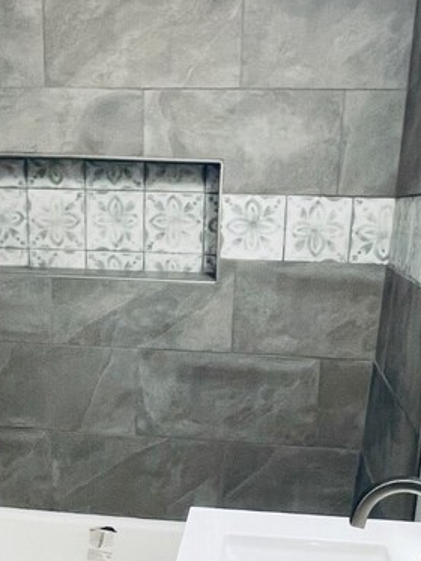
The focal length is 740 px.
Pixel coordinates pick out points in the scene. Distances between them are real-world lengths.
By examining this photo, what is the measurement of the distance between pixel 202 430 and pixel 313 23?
136 cm

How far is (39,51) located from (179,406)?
1.27 meters

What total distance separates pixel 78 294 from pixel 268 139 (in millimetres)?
816

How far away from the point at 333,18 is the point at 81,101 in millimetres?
827

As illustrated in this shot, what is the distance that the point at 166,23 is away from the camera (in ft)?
8.23

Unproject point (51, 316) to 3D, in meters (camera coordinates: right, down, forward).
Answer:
(-0.57, 0.13, 2.63)

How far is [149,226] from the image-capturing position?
107 inches

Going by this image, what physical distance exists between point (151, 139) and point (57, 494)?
132cm

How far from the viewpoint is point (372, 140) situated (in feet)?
8.16

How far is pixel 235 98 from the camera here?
251cm

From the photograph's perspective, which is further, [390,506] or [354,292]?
[354,292]

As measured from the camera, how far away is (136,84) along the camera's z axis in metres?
2.54

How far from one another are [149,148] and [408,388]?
1.18 m

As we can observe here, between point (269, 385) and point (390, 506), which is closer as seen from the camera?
point (390, 506)

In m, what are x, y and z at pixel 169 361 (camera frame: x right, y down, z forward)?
(-0.15, 0.29, 2.60)

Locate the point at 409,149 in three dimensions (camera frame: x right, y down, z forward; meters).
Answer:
(0.58, -0.37, 2.31)

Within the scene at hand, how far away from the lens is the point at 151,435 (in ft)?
8.64

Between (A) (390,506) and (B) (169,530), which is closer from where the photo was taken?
(A) (390,506)

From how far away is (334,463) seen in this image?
2588mm

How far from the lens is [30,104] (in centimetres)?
258

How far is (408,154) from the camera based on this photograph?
233 cm
